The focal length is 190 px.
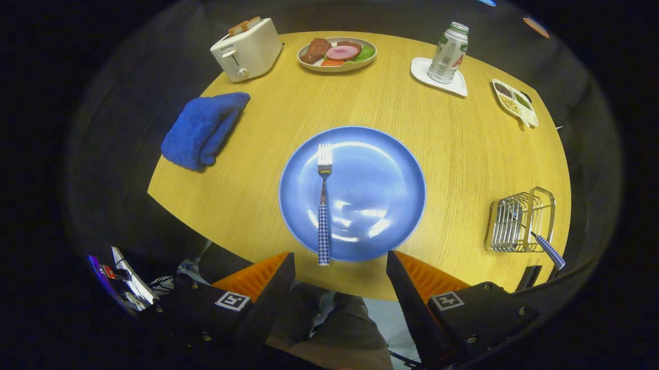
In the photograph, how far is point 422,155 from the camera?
0.288 m

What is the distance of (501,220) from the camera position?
0.205m

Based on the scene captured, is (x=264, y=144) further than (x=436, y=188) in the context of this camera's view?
Yes

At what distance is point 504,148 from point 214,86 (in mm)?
799

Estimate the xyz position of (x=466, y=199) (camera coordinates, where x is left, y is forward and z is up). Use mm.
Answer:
(-227, 255, -28)

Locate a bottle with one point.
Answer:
(448, 52)

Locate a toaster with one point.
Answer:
(247, 49)

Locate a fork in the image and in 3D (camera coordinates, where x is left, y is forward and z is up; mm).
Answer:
(324, 211), at (8, 265, -43)

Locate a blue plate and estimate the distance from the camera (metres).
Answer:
[374,199], 0.272 metres

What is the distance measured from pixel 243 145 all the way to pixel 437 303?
1.300ft

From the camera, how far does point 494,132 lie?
27.2 centimetres

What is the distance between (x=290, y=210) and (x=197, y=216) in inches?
8.81

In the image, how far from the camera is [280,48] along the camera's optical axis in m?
0.423

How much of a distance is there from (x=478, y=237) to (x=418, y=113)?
0.936 feet

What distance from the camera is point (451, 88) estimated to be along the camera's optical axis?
31.2cm

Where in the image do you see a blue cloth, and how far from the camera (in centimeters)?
(204, 129), 28.1 centimeters

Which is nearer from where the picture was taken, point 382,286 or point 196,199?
point 382,286

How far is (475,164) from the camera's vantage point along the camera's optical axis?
0.265 metres

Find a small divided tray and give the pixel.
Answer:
(514, 102)

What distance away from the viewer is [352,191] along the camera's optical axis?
281 mm

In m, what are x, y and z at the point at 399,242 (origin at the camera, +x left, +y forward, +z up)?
(-0.092, 0.231, -0.090)

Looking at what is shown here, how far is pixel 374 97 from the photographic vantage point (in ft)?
1.102

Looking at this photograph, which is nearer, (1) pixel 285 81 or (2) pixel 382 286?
(2) pixel 382 286
